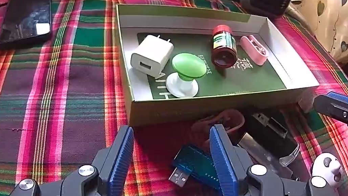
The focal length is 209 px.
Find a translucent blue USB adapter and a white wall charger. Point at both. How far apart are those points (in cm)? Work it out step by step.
Translucent blue USB adapter: at (191, 166), depth ≈ 14.6 cm
White wall charger: at (151, 53), depth ≈ 20.8 cm
Gap in the image plane ≈ 9.8 cm
Depth gap = 20.8 - 14.6 = 6.2 cm
Total distance = √(gap in the image plane² + depth gap²) = √(9.8² + 6.2²) = 11.6 cm
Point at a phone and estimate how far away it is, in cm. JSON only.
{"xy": [26, 17], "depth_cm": 22.6}
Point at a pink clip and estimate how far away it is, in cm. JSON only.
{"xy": [255, 49], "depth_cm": 27.1}
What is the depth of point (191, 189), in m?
0.145
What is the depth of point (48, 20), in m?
0.231
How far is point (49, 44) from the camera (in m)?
0.214
